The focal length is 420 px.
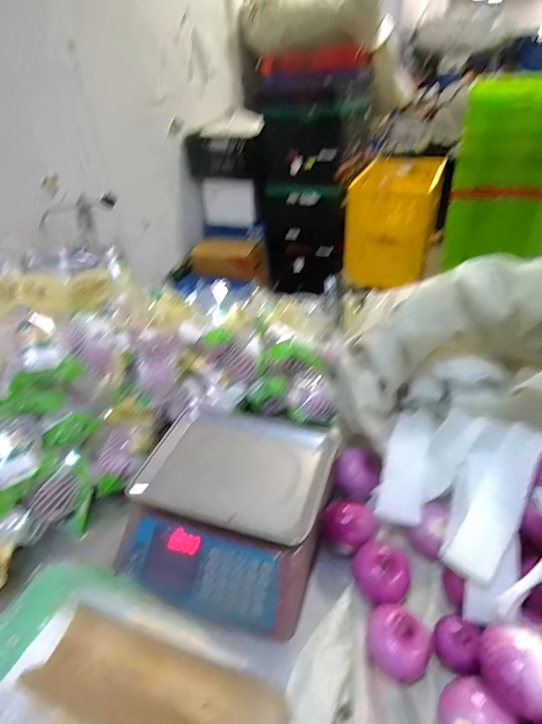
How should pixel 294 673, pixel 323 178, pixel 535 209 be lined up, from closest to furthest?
pixel 294 673, pixel 535 209, pixel 323 178

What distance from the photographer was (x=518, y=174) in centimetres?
180.2

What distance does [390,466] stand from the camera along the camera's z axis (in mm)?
730

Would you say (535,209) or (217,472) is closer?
(217,472)

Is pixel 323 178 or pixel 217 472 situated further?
pixel 323 178

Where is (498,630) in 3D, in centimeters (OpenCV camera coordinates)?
(28.4, 33.5, 52.3)

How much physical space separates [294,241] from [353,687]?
87.78 inches

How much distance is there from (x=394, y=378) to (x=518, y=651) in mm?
439

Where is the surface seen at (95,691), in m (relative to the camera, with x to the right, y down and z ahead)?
(-0.247, 0.463, 0.588)

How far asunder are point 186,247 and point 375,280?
1231mm

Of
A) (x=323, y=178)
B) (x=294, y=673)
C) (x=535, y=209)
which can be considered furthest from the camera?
(x=323, y=178)

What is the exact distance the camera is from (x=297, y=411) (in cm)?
96.3

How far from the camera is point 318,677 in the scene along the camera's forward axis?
0.573 m

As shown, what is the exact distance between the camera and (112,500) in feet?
2.804

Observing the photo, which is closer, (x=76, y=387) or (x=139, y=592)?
(x=139, y=592)

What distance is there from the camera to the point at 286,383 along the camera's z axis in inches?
40.44

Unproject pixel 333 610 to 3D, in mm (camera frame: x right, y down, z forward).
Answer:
(96, 383, 645)

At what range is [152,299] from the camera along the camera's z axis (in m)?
1.061

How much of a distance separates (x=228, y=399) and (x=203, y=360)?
4.63 inches

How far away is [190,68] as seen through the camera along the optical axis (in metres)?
2.398

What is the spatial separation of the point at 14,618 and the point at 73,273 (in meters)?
0.710

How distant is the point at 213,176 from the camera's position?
2398 mm

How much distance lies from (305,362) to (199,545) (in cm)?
50.5
